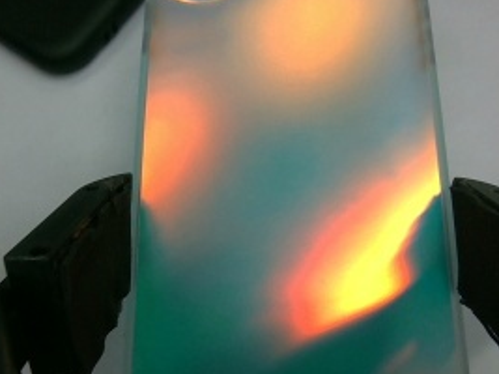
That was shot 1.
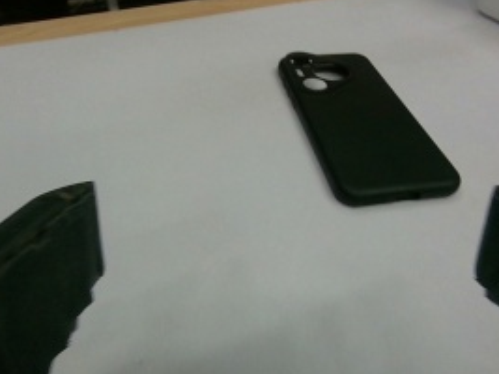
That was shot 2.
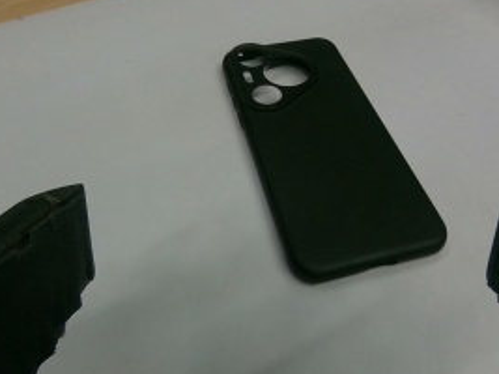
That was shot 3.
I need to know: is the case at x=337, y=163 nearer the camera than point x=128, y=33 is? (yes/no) Yes.
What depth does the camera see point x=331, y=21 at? 302 millimeters.
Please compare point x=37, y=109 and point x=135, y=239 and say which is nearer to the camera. Point x=135, y=239.
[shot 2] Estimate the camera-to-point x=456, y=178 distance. 235 millimeters.
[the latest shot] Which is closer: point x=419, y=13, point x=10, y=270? Point x=10, y=270.
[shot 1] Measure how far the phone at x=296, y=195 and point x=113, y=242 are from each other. 38 millimeters.
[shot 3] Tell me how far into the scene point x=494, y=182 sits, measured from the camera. 216 millimeters.
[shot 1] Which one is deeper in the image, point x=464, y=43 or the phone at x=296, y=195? Point x=464, y=43.
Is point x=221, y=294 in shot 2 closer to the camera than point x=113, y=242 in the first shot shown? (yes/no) No.
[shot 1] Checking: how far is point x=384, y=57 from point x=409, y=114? 15 millimeters.
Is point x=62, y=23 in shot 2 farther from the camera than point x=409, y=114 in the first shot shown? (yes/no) Yes.
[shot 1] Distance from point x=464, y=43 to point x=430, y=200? 79 millimeters.
